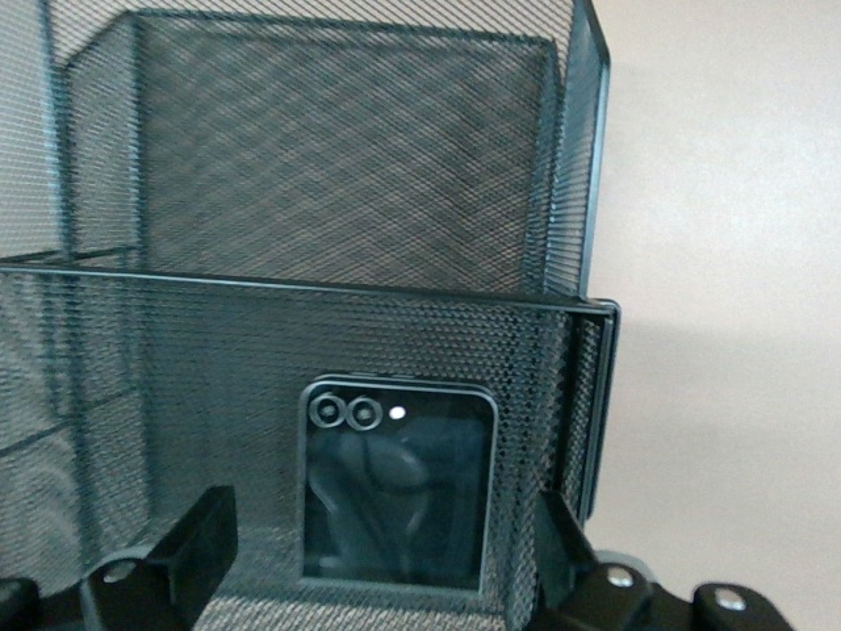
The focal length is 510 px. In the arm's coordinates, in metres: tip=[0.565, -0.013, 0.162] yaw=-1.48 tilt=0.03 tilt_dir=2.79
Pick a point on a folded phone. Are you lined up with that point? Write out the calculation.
Folded phone: pixel (397, 485)
Spot straight below the gripper: (394, 470)
Offset right in the image ~ 0.000 m
Offset up in the image ~ -0.006 m
Image right, in the arm's axes = (cos(yaw), sin(yaw)) = (cos(-1.48), sin(-1.48)) = (0.091, -0.996)
Image up, in the arm's axes = (-sin(yaw), cos(yaw)) = (0.996, 0.091)
Move = offset right * image right + offset up * image up = 0.000 * (0.091, -0.996) + (-0.006) * (0.996, 0.091) = (-0.006, -0.001) m
Target = tip + move = (0.565, -0.013) + (-0.006, -0.001) = (0.559, -0.014) m
Length of the move = sqrt((-0.006)**2 + (-0.001)**2) = 0.006 m
Lined up (within 0.02 m)? 0.006 < 0.02, so yes
